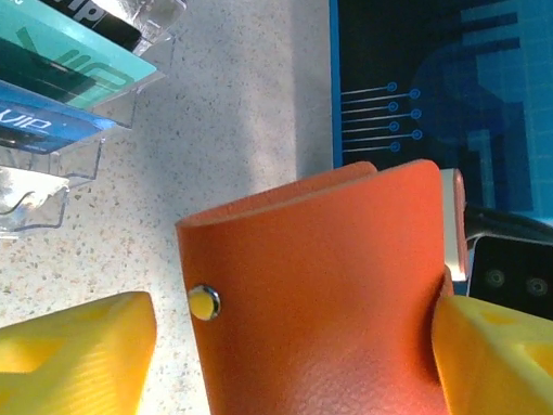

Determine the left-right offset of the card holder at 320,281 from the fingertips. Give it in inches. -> Around 0.2 inches right.
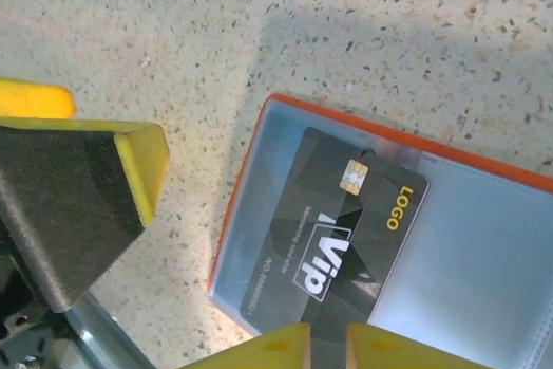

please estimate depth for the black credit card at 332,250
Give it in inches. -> Maybe 6.2 inches.
